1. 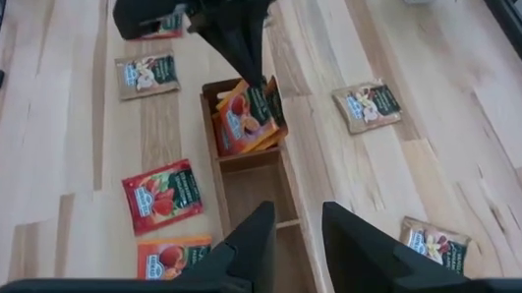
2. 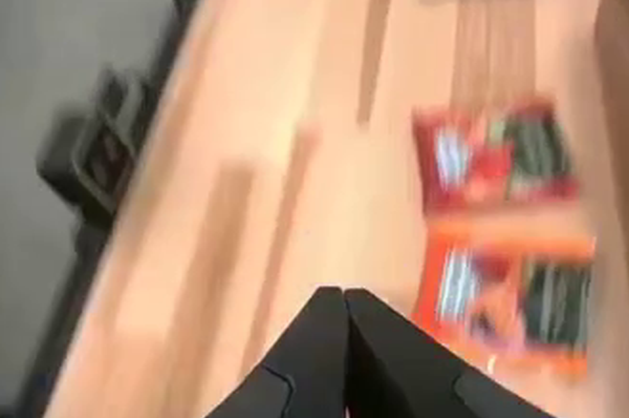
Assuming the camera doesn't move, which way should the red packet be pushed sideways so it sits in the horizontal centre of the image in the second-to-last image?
right

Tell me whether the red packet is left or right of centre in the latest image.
right

